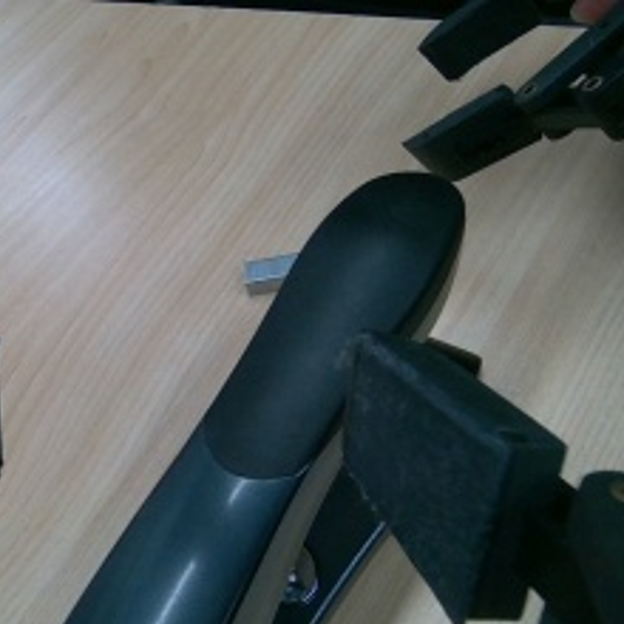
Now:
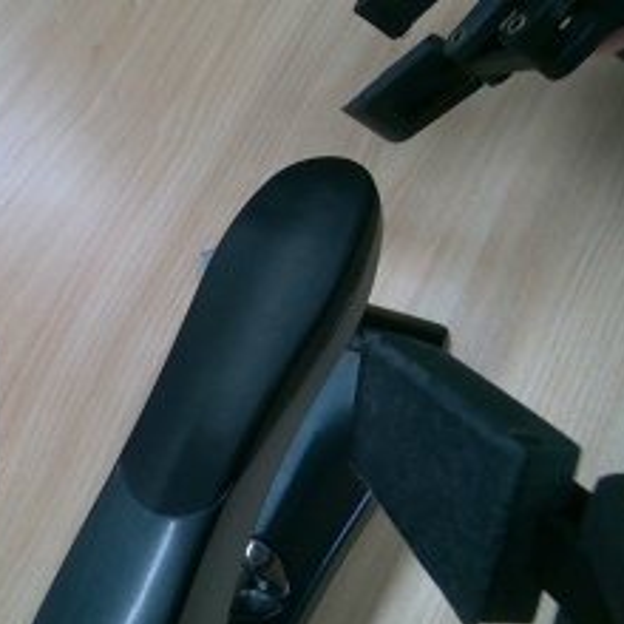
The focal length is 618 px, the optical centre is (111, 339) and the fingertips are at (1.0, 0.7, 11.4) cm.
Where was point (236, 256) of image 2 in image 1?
[327, 250]
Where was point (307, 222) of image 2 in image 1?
[400, 225]
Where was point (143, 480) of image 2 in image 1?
[227, 446]
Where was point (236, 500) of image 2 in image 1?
[314, 475]
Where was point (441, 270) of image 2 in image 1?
[475, 306]
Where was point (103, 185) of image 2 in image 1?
[146, 191]
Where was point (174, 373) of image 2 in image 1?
[262, 348]
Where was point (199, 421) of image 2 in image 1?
[288, 394]
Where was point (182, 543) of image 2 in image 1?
[264, 507]
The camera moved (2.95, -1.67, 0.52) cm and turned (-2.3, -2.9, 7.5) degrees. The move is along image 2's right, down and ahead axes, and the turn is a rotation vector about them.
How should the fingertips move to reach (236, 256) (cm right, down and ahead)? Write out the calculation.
In image 1: (327, 250)
Lens distortion: small
With the camera's turn undone = (327, 250) rotated by (2.3, 2.9, -7.5) degrees = (349, 192)
Parallax in x = 349 - 236 = 113 px
Pixels from centre = 349 - 111 = 238 px
Depth = (focal length * move right - pixels from centre * move ahead) / parallax = (618 * 2.95 - 238 * 0.52) / 113 = (1823.1 - 123.76) / 113 = 1699.34 / 113 = 15.0 cm
Right of the camera = (x - centre x) * depth / focal length = (236 - 111) * 15.0 / 618 = 3.0 cm
Down from the camera = (y - centre y) * depth / focal length = (256 - 339) * 15.0 / 618 = -2.0 cm
Offset = (right, down, depth) - fingertips = (3.0, -2.0, 15.0) - (1.0, 0.7, 11.4) = (2.0, -2.7, 3.6) cm
Would closing now pinch that exact spot? no
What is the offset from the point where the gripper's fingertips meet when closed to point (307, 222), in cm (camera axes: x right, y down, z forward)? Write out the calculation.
In image 1: (400, 225)
Lens distortion: small
With the camera's turn undone = (400, 225) rotated by (2.3, 2.9, -7.5) degrees = (422, 156)
Parallax in x = 422 - 307 = 115 px
Pixels from centre = 422 - 111 = 311 px
Depth = (focal length * move right - pixels from centre * move ahead) / parallax = (618 * 2.95 - 311 * 0.52) / 115 = (1823.1 - 161.72) / 115 = 1661.38 / 115 = 14.4 cm
Right of the camera = (x - centre x) * depth / focal length = (307 - 111) * 14.4 / 618 = 4.6 cm
Down from the camera = (y - centre y) * depth / focal length = (222 - 339) * 14.4 / 618 = -2.7 cm
Offset = (right, down, depth) - fingertips = (4.6, -2.7, 14.4) - (1.0, 0.7, 11.4) = (3.6, -3.4, 3.0) cm
Would closing now pinch that exact spot? no
